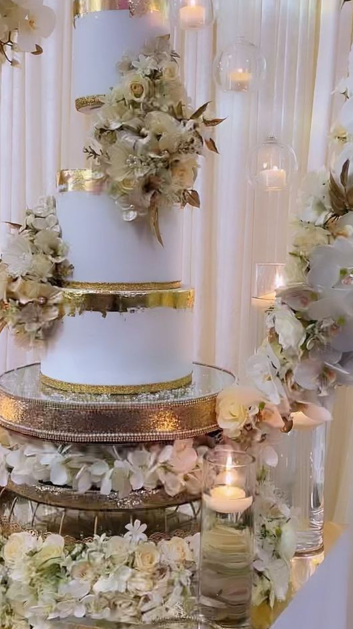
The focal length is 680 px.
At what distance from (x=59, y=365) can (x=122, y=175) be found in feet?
1.13

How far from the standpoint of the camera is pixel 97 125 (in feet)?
3.57

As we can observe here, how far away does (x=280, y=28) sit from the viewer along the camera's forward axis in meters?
1.89

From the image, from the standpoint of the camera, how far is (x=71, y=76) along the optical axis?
2.13 meters

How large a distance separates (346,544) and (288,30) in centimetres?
135

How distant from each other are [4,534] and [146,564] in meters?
0.27

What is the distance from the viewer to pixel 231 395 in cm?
109

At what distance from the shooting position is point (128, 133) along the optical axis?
106 centimetres

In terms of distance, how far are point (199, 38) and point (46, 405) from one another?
4.39 ft

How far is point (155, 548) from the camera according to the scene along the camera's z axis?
3.43ft

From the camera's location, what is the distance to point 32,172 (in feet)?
7.19

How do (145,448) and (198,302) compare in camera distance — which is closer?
(145,448)

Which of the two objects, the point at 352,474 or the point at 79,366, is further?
the point at 352,474

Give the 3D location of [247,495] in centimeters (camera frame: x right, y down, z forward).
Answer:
(11, 27, 103)

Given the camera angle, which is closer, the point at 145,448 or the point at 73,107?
the point at 145,448

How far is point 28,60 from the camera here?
2.16 meters

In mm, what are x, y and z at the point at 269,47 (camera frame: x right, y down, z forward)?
(265, -761, 1917)

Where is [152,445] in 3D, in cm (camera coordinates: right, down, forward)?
(-4, 20, 108)

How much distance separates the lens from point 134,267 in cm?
114

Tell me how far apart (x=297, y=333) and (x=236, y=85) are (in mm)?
902

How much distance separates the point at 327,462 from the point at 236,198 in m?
0.80
